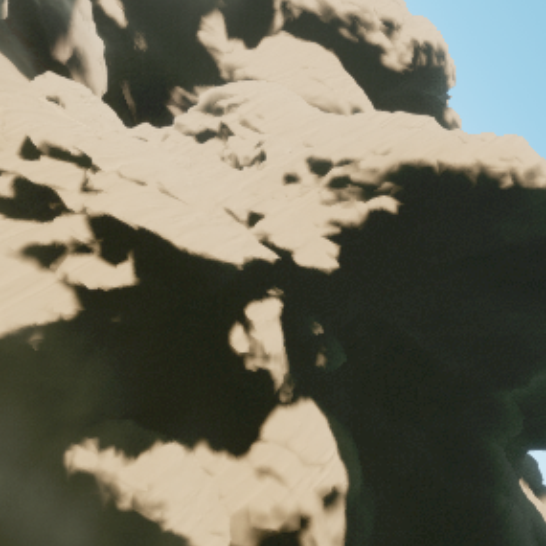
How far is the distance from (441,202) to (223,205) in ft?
50.4

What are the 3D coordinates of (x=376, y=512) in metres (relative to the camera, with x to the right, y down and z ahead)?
(6.72, 14.77, 43.30)

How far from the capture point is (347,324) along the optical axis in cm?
4560

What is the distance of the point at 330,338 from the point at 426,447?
12495 millimetres

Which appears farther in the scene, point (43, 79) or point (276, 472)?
point (43, 79)

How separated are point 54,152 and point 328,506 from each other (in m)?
28.6

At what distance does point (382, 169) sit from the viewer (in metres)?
43.3

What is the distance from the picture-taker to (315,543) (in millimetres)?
37693

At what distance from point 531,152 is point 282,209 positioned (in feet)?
60.5

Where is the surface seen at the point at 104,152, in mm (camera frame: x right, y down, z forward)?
(-11690, -8576, 41935)

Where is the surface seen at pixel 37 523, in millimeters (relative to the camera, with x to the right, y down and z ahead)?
(-12025, 12317, 34875)

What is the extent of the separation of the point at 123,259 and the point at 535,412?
39.4 meters

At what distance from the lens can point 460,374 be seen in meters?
49.3

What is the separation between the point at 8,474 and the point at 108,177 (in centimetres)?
1729

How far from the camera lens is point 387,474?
45.5 metres

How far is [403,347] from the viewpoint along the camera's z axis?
4836 centimetres

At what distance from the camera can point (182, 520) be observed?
33.9 meters

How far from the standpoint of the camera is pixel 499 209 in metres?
42.8

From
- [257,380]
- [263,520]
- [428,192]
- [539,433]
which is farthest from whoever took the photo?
[539,433]

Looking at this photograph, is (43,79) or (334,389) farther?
(43,79)

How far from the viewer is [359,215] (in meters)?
42.9

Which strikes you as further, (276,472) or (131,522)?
(276,472)

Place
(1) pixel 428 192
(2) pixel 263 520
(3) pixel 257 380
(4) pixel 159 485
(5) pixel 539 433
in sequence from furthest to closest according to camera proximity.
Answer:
(5) pixel 539 433 > (1) pixel 428 192 > (3) pixel 257 380 > (2) pixel 263 520 > (4) pixel 159 485
